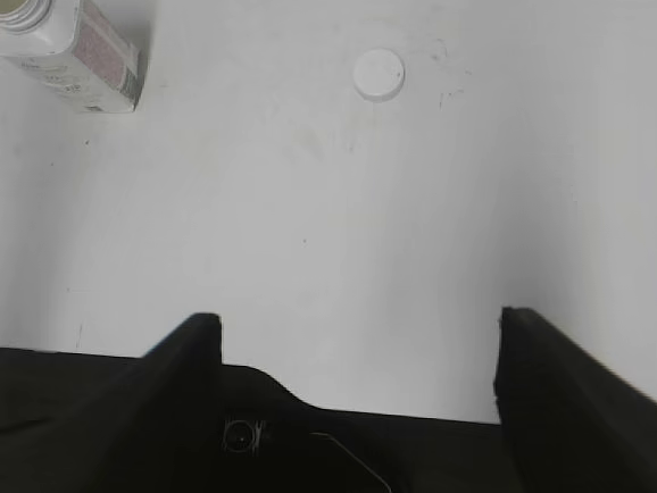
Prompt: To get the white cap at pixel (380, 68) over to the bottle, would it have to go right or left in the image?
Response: Left

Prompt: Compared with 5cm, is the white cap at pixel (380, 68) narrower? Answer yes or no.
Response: Yes

